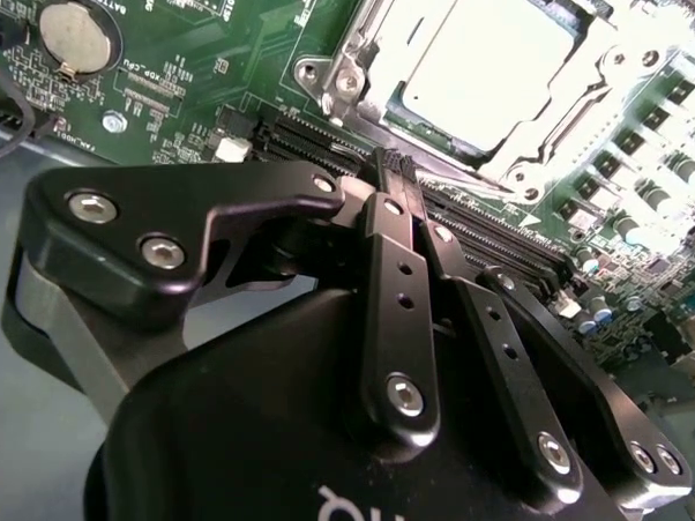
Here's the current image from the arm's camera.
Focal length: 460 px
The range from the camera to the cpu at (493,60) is 13.8 cm.
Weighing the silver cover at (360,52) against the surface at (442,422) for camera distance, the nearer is the surface at (442,422).
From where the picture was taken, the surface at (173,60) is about 14.6 cm away.
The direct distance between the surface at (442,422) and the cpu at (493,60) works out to 11.1 cm.
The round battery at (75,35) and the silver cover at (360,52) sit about 8.5 cm from each other.
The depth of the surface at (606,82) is 14.5 cm.
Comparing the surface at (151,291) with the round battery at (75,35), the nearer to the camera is the surface at (151,291).
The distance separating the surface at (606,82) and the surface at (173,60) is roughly 13.9 cm.
